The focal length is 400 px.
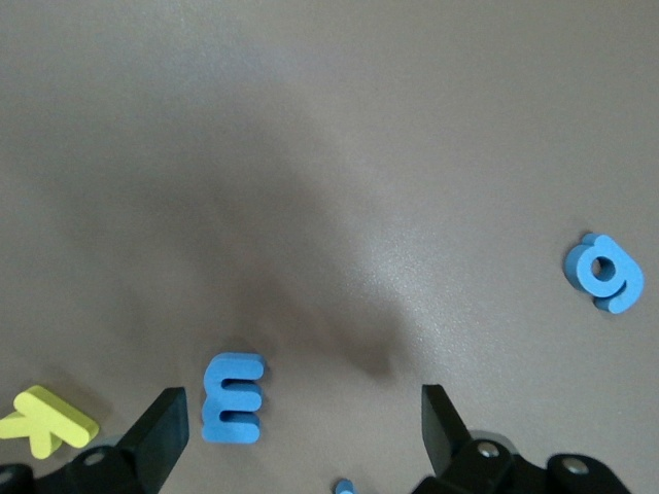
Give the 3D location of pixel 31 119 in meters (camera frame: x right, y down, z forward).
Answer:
(-0.120, -0.052, 0.158)

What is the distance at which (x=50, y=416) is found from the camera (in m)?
0.158

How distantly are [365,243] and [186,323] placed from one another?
3.23 inches

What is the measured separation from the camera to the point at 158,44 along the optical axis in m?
0.159

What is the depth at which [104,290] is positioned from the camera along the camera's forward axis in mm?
164

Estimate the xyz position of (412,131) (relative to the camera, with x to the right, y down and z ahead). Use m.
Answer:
(0.034, -0.049, 0.167)

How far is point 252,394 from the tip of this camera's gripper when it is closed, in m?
0.022

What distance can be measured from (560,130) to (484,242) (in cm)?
5.9

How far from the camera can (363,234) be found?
0.169 metres

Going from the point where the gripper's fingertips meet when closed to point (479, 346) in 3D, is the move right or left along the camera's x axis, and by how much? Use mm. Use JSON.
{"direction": "right", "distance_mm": 76}

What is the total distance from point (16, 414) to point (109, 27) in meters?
0.160

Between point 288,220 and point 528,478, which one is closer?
point 528,478

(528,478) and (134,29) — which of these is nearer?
(528,478)

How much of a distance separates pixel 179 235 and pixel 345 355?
86 mm

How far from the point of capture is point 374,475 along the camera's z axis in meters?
0.175

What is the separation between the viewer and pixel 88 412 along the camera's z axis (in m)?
0.166

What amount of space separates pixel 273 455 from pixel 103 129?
15.4cm

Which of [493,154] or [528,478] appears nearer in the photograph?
[528,478]

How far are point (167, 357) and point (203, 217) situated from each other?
0.200 feet

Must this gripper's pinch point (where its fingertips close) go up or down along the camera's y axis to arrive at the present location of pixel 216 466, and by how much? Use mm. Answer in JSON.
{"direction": "down", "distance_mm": 35}

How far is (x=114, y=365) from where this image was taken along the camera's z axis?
16.6cm

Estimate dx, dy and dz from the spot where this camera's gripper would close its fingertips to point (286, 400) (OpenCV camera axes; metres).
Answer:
(-0.009, 0.006, 0.007)

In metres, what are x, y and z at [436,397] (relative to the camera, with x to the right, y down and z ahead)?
(0.035, 0.051, 0.135)

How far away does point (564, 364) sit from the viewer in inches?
6.99

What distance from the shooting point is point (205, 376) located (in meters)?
0.162
